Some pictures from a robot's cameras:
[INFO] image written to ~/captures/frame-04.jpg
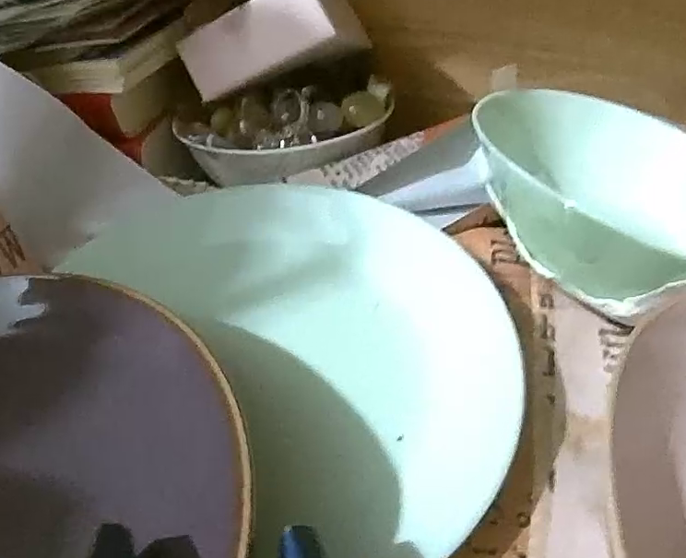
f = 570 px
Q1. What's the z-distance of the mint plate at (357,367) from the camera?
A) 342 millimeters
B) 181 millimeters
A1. B

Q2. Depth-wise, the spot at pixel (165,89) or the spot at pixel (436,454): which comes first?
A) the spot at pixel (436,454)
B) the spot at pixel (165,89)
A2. A

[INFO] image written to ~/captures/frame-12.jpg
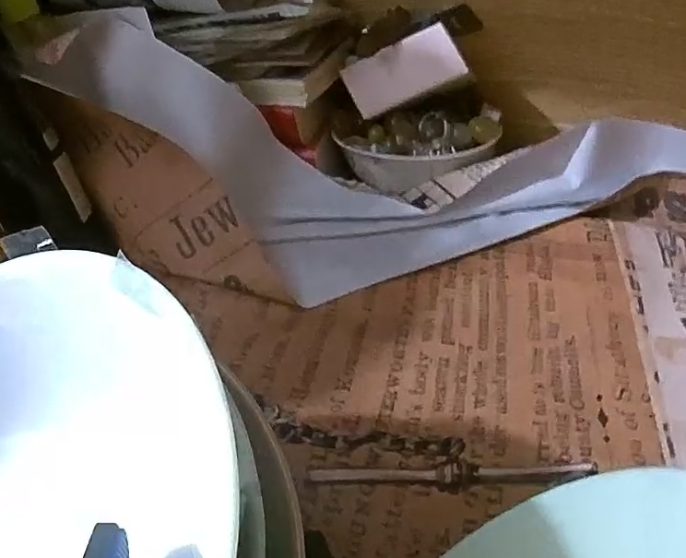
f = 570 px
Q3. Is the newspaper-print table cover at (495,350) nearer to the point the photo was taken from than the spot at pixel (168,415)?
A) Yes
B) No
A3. B

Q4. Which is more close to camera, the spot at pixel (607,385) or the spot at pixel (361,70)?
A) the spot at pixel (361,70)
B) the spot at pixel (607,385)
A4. B

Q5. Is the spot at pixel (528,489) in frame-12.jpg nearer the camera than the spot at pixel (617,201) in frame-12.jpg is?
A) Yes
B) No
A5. A

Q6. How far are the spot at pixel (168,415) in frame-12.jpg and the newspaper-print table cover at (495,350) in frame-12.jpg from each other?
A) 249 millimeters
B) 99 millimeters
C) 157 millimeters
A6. C

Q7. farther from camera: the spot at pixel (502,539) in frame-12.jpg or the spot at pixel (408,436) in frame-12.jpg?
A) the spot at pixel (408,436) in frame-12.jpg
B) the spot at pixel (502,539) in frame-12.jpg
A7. A

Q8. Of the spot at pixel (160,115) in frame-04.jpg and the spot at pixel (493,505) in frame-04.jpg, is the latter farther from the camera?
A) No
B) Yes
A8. A

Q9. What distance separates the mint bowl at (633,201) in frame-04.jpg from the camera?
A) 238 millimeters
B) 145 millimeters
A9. A

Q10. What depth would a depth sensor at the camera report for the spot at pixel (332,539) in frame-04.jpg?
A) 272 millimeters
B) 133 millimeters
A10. B

